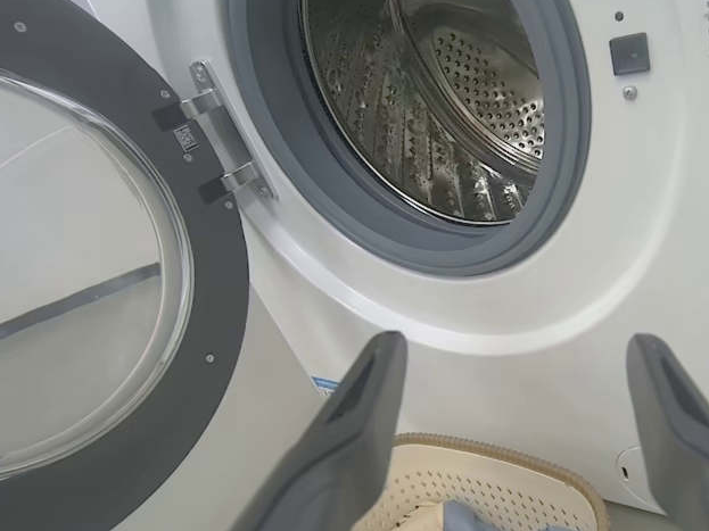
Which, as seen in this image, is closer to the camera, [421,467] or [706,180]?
[706,180]

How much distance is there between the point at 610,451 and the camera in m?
0.486

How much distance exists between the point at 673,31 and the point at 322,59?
15.57 inches

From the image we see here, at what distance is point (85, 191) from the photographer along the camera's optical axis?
553mm

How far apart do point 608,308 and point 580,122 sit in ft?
0.469

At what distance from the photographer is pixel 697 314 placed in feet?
1.139

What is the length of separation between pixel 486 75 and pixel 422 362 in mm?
424

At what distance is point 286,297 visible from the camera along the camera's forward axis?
0.690 meters

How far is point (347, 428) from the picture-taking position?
0.086m

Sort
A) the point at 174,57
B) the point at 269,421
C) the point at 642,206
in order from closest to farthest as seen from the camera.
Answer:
the point at 642,206 → the point at 174,57 → the point at 269,421

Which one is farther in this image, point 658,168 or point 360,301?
point 360,301

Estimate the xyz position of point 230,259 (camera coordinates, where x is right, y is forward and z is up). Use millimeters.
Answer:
(-121, 612, 5)

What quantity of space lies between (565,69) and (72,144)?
1.350 feet

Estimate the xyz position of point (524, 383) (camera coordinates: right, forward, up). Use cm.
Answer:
(15.6, 50.8, -11.2)

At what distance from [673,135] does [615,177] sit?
0.052 metres

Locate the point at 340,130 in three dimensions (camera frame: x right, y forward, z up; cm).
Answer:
(-1.3, 61.8, 14.1)

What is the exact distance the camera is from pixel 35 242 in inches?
21.61

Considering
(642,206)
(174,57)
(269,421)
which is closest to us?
(642,206)

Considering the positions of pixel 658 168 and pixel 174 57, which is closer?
pixel 658 168

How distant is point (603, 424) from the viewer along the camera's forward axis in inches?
18.51

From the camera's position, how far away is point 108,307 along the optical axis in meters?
0.567

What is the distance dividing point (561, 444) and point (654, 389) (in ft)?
1.622

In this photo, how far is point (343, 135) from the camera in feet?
2.033
